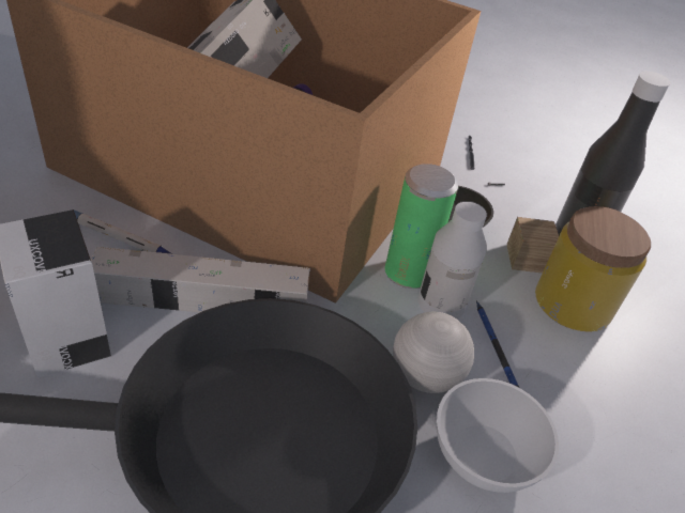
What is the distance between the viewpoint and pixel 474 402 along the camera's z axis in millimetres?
577

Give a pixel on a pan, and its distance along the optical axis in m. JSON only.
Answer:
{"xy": [238, 414], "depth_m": 0.560}

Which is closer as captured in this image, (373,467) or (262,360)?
(373,467)

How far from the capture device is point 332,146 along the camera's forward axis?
1.824 feet

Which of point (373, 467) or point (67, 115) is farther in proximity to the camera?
point (67, 115)

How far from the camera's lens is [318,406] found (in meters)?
0.574

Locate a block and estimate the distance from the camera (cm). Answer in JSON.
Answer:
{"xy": [531, 244], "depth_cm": 71.6}

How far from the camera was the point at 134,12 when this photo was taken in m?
0.798

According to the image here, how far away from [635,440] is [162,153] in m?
0.540

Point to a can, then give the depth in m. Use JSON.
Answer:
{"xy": [419, 222], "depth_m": 0.635}

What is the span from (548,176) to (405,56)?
270 mm

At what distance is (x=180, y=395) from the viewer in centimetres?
56.7

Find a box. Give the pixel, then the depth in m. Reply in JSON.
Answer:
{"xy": [52, 291], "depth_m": 0.513}

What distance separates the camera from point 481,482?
0.501 metres

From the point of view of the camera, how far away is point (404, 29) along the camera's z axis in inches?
30.61

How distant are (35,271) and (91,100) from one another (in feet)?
0.813

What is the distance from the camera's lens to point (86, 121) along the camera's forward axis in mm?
696

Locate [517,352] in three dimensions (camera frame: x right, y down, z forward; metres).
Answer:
(0.179, 0.098, 0.653)

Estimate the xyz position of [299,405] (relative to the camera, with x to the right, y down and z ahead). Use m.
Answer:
(-0.038, 0.133, 0.573)

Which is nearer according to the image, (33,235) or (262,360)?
(33,235)

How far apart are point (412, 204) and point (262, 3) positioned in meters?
0.318
